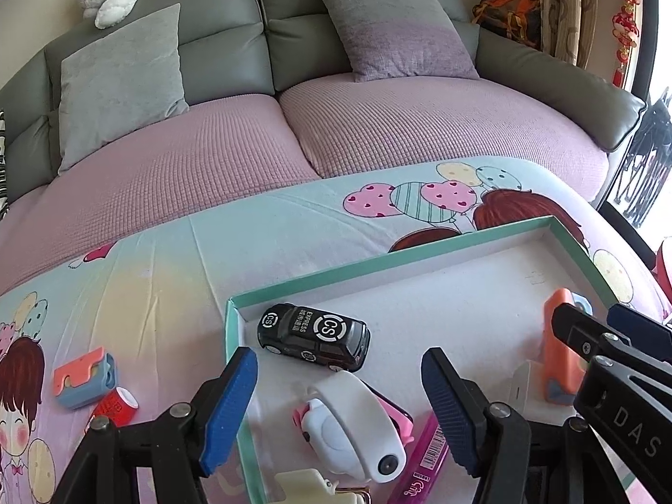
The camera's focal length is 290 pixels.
I'm curious, is the black toy car @ (315, 338) wider than 0.07 meters? Return a boolean.
Answer:
false
Does the pink lighter @ (414, 479) need to move down or up in the image so that it reaches the black toy car @ (315, 338)?
Answer:
up
The pink lighter @ (414, 479) needs to end up where the red cylinder @ (115, 407) is; how far left/right, up/down and forward/back should it go by the camera's axes?
Answer:
0.198 meters left, then 0.017 meters up, then 0.021 meters forward
Is the red cylinder @ (115, 407) to the right of the black toy car @ (315, 338) or to the left of it, in the image?
Answer:
left
